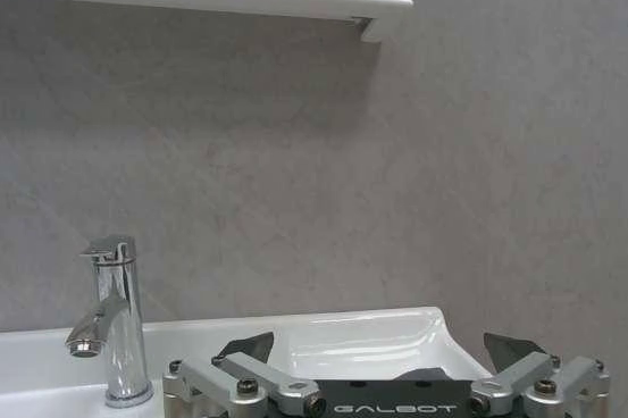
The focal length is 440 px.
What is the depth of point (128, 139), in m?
0.531
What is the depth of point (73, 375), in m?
0.532
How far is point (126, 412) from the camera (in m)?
0.489
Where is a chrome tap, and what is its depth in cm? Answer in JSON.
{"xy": [119, 315], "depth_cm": 47.3}
